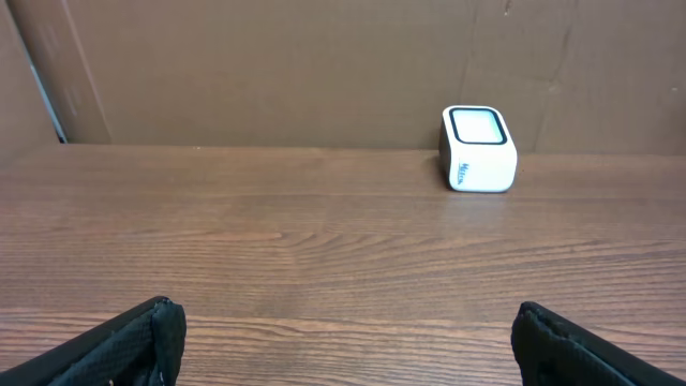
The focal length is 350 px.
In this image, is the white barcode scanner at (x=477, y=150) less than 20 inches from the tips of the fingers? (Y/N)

Y

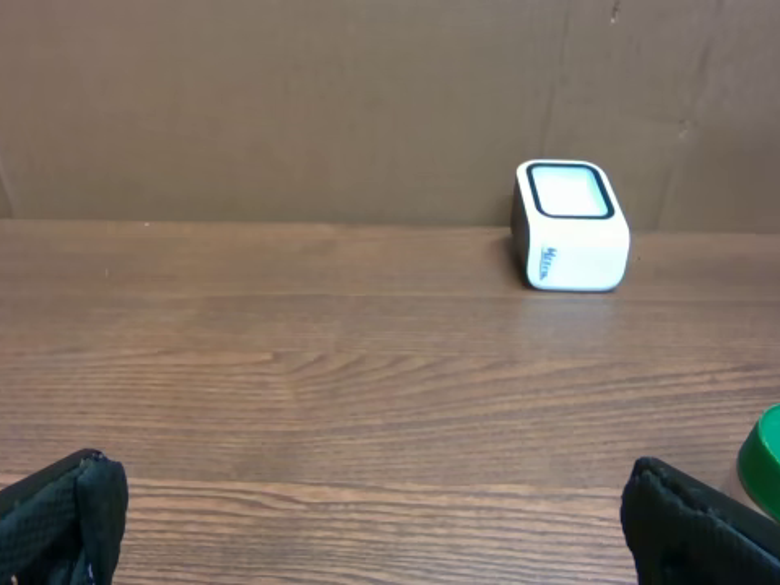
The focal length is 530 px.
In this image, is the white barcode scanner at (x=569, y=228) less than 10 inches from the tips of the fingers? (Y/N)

N

